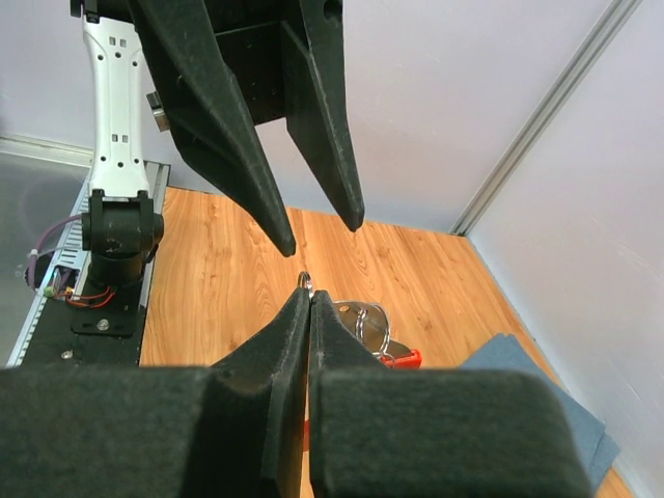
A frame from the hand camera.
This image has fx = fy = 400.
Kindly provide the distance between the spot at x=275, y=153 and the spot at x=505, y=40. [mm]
488 millimeters

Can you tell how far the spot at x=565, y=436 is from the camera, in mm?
31 millimeters

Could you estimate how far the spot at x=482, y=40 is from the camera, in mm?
746 millimeters

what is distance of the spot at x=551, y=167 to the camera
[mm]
839 millimeters

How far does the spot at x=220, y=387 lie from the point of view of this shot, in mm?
38 millimeters

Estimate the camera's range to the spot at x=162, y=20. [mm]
128 millimeters

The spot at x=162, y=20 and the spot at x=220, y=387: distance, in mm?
131 millimeters

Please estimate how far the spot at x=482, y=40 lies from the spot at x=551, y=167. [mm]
297 millimeters

